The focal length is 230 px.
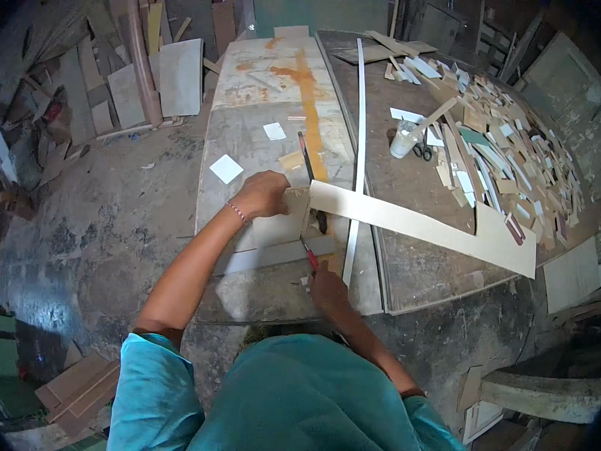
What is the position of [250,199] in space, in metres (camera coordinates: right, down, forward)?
(-0.068, -0.036, 0.308)

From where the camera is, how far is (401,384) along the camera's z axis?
10.24 inches

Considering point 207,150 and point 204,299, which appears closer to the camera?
point 204,299

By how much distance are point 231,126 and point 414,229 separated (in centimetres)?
59.0

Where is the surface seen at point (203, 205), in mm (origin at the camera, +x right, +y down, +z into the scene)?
(-250, -53, 561)

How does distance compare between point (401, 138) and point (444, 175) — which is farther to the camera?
point (444, 175)

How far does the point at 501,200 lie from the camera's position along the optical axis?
21.59 inches

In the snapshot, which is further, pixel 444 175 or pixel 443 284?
pixel 444 175

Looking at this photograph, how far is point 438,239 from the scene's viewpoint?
49.4 centimetres

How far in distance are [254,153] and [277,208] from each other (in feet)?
1.086

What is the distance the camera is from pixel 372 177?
1.772 feet

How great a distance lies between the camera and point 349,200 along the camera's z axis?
510 mm

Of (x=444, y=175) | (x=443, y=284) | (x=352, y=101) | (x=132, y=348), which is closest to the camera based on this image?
(x=132, y=348)

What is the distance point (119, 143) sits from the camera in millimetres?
1506

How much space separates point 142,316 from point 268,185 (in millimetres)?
248

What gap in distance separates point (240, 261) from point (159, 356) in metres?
0.327

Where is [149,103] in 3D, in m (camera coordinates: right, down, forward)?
(-1.253, -1.043, 1.426)

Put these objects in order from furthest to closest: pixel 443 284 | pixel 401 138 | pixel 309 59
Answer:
pixel 309 59 > pixel 401 138 > pixel 443 284

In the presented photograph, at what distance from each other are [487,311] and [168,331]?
6.321 ft

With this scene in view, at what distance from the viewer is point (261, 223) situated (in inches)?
16.84

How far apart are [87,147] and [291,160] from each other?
2.416 m

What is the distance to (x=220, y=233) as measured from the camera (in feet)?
0.930

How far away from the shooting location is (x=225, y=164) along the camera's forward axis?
0.572 metres
